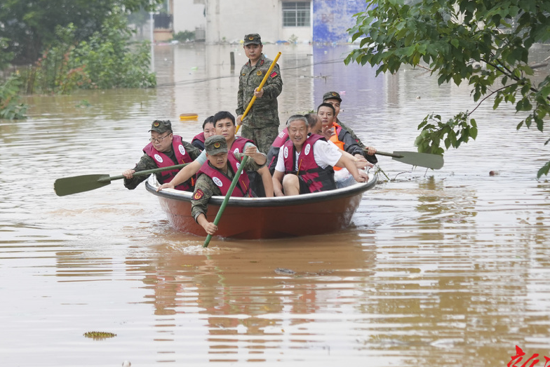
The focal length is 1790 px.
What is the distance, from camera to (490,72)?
62.4ft

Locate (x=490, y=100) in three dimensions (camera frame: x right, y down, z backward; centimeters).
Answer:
(467, -179, -3883)

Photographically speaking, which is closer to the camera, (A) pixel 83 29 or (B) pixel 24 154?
(B) pixel 24 154

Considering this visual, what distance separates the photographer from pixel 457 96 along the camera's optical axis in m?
42.0

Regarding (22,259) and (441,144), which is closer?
(22,259)

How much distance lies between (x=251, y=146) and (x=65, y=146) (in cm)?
1410

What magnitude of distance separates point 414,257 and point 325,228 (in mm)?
1895

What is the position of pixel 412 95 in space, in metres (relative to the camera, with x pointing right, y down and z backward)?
(3.29, -2.12, -42.99)

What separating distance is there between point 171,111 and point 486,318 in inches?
1123

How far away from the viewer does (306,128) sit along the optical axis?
16.3 metres

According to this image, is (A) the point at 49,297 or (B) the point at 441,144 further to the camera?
(B) the point at 441,144

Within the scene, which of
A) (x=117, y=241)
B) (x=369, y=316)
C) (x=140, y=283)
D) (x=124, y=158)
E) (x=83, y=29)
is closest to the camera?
(x=369, y=316)

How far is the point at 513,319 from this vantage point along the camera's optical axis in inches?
425

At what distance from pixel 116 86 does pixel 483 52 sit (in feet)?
117

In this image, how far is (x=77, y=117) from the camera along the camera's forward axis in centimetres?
3820

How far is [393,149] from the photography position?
26.1 meters

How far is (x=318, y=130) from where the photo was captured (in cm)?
1738

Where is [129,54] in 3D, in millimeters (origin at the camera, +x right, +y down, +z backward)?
(-4425, -3924, -54329)

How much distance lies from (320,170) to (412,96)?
85.4 feet

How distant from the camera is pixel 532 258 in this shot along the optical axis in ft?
45.3

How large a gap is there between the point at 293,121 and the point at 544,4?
2.51 metres

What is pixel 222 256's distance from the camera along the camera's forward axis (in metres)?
14.7

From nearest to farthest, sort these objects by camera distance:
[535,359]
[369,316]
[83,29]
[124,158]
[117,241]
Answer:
[535,359] < [369,316] < [117,241] < [124,158] < [83,29]
